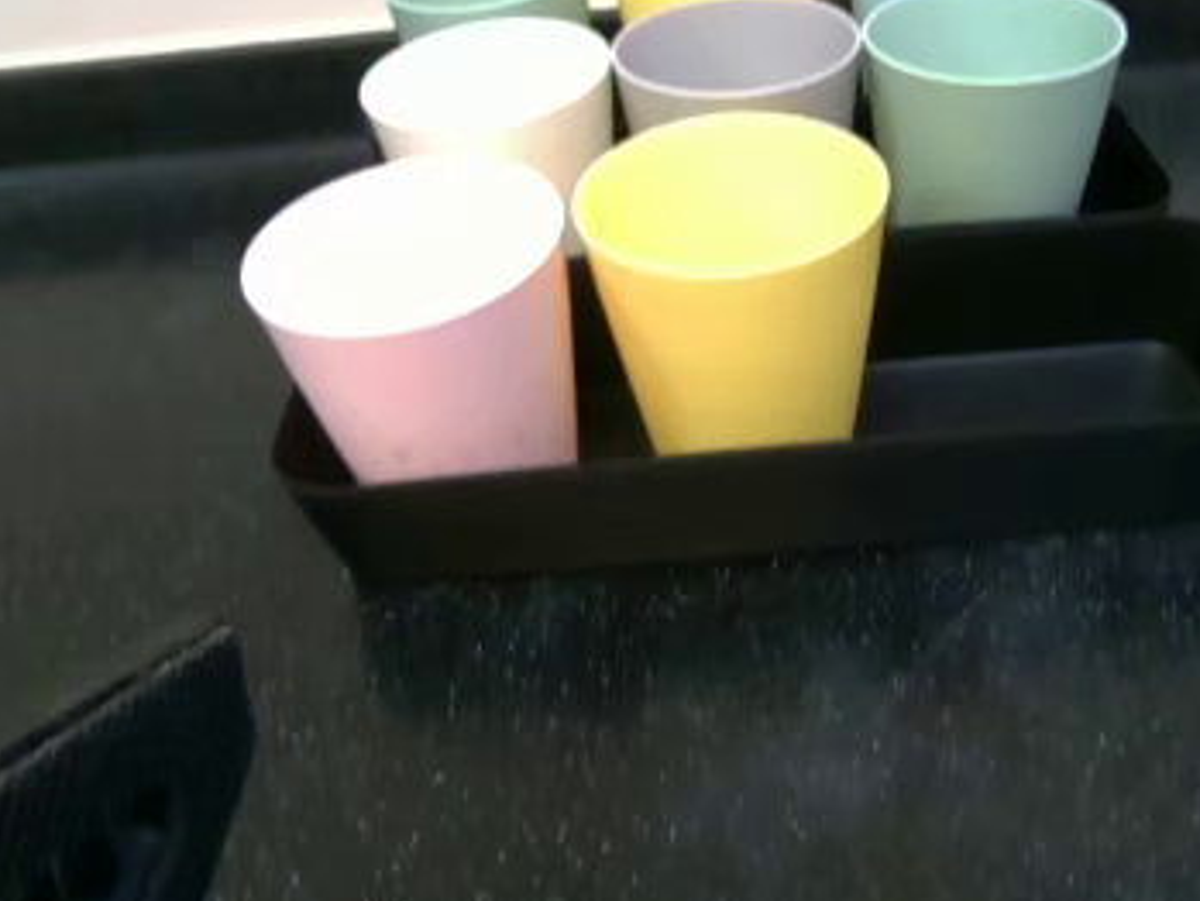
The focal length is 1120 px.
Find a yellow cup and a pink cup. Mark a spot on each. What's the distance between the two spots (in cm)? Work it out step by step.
Yellow cup: at (730, 204), depth ≈ 29.5 cm
Pink cup: at (404, 276), depth ≈ 27.9 cm
Offset in the image plane ≈ 8.4 cm
Depth offset = 29.5 − 27.9 = 1.6 cm
Total distance = √(offset in the image plane² + depth offset²) = √(8.4² + 1.6²) = 8.6 cm
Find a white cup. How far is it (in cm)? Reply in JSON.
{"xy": [493, 87], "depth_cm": 34.5}
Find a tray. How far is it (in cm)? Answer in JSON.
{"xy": [1098, 373], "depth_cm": 32.8}
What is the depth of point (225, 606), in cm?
29.3
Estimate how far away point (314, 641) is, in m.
0.282
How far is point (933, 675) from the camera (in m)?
0.258
